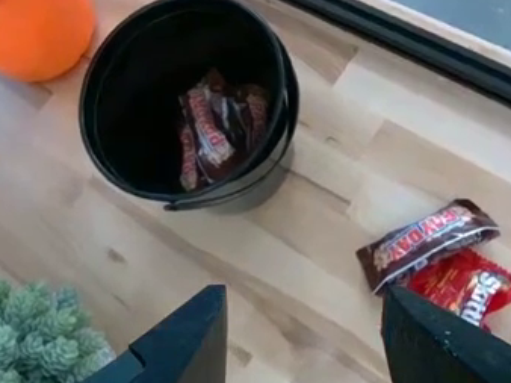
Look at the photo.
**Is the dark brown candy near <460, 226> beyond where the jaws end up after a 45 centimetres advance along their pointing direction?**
Nope

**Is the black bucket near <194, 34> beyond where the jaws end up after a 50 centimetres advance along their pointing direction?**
Nope

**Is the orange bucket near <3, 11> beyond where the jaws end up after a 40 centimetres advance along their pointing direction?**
Nope

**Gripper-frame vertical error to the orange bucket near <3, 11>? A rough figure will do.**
It's 8 centimetres up in the gripper's frame.

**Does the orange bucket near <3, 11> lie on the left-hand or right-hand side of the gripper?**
For the orange bucket near <3, 11>, it's left.

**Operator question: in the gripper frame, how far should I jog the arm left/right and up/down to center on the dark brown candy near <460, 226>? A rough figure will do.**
You'd move 12 centimetres right and 6 centimetres down.

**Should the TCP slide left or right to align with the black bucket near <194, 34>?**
Hmm, left.

